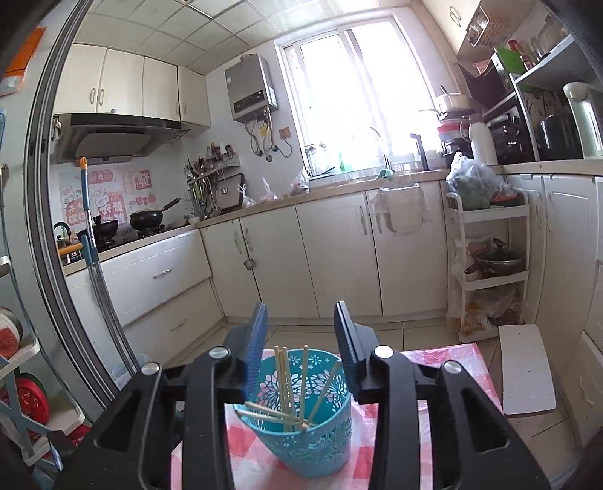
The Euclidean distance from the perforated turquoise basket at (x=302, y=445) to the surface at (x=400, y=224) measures 3.0 ft.
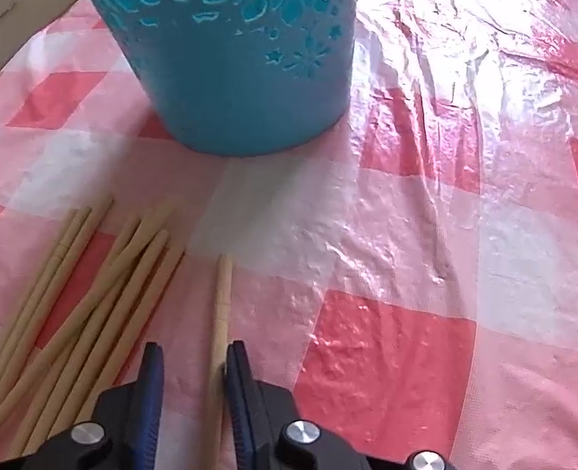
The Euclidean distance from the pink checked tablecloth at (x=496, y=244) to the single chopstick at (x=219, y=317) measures 0.4 ft.
